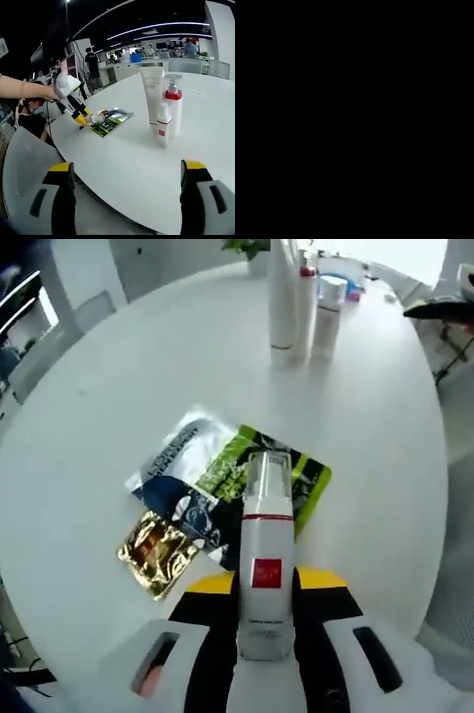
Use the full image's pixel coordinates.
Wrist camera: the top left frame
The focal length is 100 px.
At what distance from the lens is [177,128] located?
0.232m

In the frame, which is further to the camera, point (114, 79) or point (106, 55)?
point (106, 55)

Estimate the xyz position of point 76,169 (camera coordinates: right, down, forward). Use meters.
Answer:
(-0.118, 0.145, 0.247)

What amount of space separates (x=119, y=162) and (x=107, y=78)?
156.35 inches

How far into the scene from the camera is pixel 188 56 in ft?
8.290

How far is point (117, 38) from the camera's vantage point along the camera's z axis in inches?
171.60

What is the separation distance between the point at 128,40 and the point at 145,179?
6207 millimetres

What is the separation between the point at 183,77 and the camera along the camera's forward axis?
26.67 inches

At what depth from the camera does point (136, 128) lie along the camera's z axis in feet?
1.079

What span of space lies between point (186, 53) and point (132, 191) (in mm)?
4166

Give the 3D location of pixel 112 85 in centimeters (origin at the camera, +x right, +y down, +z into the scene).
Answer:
(-4.4, -27.5, 87.2)

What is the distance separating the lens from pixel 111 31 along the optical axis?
3.683 metres

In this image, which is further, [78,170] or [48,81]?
[48,81]

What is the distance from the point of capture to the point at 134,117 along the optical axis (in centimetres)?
38.4

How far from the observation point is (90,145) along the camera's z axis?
0.318 meters

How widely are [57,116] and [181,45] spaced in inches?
203.95

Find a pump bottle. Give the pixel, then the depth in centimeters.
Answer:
[173, 102], 19.7 centimeters

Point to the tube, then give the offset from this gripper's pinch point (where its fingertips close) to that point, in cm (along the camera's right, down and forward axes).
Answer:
(152, 93), offset (5.9, -11.3, 10.2)

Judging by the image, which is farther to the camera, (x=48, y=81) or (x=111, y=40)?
(x=111, y=40)

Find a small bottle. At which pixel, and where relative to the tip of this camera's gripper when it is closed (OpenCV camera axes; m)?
(163,125), offset (0.071, -0.039, 0.073)
